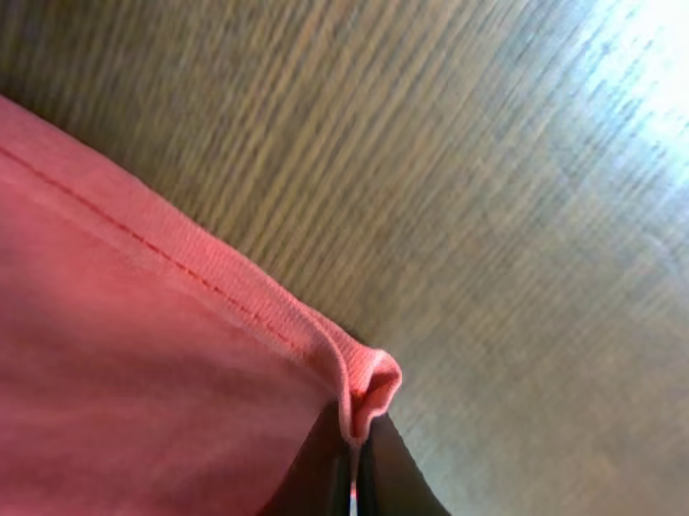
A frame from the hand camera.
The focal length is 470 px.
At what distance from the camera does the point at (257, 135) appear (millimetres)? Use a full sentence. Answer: The distance from the camera to the point at (257, 135) is 83mm.
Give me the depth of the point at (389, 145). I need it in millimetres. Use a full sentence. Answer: The point at (389, 145) has a depth from the camera of 84mm.
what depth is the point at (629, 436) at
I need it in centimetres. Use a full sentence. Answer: The distance between the lens and the point at (629, 436) is 11.2cm.
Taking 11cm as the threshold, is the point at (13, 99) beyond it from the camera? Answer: no
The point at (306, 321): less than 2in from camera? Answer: no
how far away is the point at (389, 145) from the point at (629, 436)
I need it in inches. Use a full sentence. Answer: In the real scene, the point at (629, 436) and the point at (389, 145) are separated by 3.7in, point to point.
